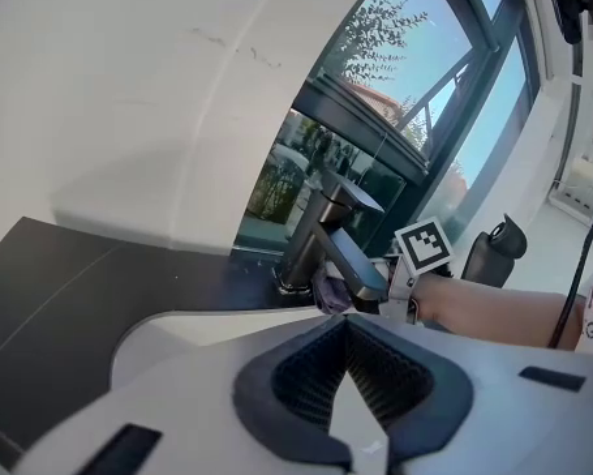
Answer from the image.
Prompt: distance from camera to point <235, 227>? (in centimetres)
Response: In this image, the depth of point <235, 227> is roughly 32.0 centimetres.

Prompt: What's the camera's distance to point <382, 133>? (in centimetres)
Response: Seen from the camera, point <382, 133> lies at a depth of 58.3 centimetres.

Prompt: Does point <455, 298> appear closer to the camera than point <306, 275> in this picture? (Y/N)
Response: Y

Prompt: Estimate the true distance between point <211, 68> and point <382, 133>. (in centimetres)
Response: Point <211, 68> and point <382, 133> sit about 59.1 centimetres from each other.

